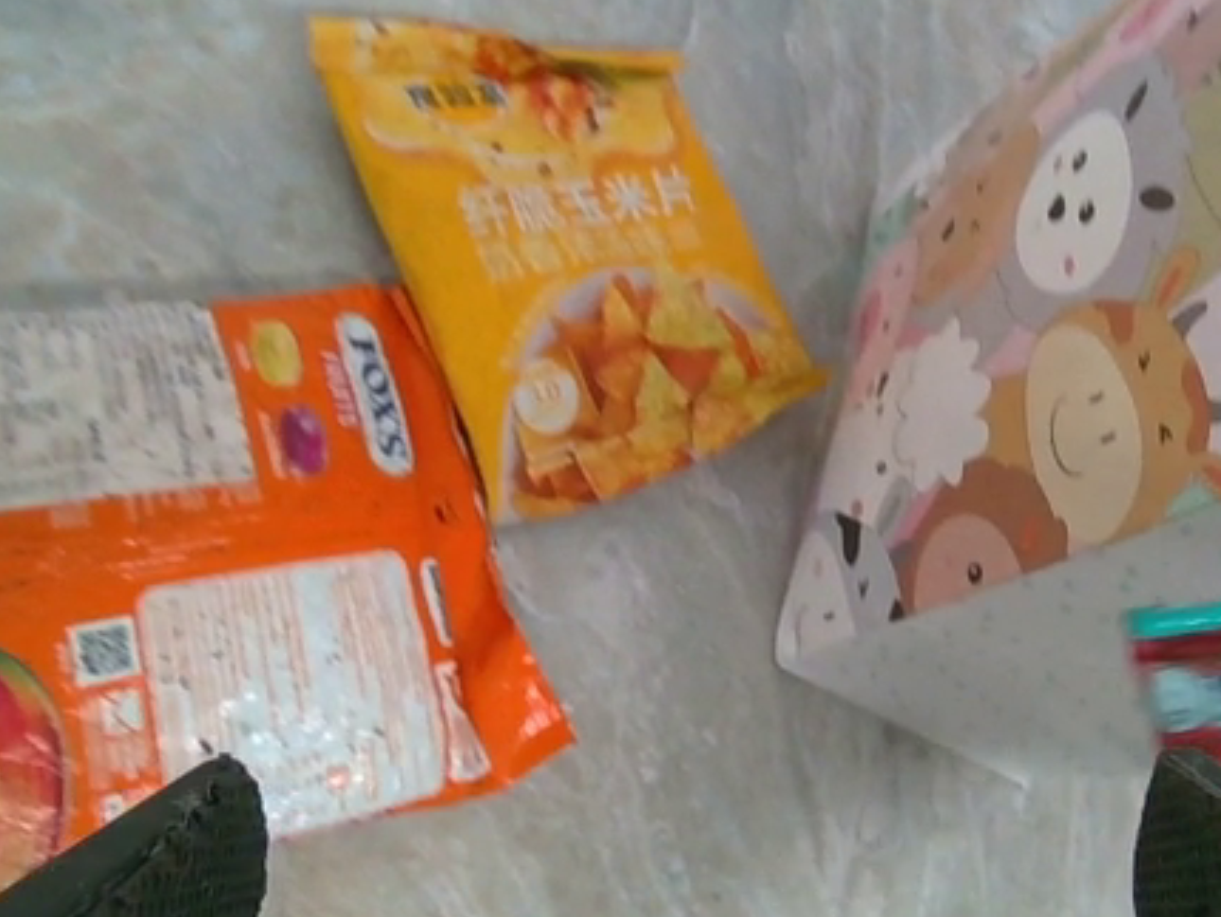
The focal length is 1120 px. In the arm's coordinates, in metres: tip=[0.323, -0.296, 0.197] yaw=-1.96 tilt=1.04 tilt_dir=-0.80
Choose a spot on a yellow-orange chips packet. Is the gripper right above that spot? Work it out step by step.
Yellow-orange chips packet: at (563, 268)
Spot straight below the gripper: (213, 893)
Gap right in the image ≈ 0.064 m
Gap up in the image ≈ 0.167 m
Image right, in the arm's axes = (cos(yaw), sin(yaw)) = (cos(-1.96), sin(-1.96)) = (-0.379, -0.925)
Image up, in the arm's axes = (-sin(yaw), cos(yaw)) = (0.925, -0.379)
Move = gap right · image right + gap up · image up = 0.064 · (-0.379, -0.925) + 0.167 · (0.925, -0.379) = (0.130, -0.122) m
New position = tip + move = (0.323, -0.296) + (0.130, -0.122) = (0.453, -0.418) m
Length of the move = √(0.130² + (-0.122)²) = 0.178 m
Lined up (within 0.02 m)? 0.178 ≥ 0.02, so no
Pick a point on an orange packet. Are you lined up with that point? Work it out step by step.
Orange packet: at (154, 569)
Spot straight below the gripper: (213, 893)
Gap right in the image ≈ -0.028 m
Gap up in the image ≈ 0.061 m
Image right, in the arm's axes = (cos(yaw), sin(yaw)) = (cos(-1.96), sin(-1.96)) = (-0.379, -0.925)
Image up, in the arm's axes = (-sin(yaw), cos(yaw)) = (0.925, -0.379)
Move = gap right · image right + gap up · image up = -0.028 · (-0.379, -0.925) + 0.061 · (0.925, -0.379) = (0.067, 0.003) m
New position = tip + move = (0.323, -0.296) + (0.067, 0.003) = (0.390, -0.293) m
Length of the move = √(0.067² + 0.003²) = 0.067 m
Lined up (within 0.02 m)? 0.067 ≥ 0.02, so no
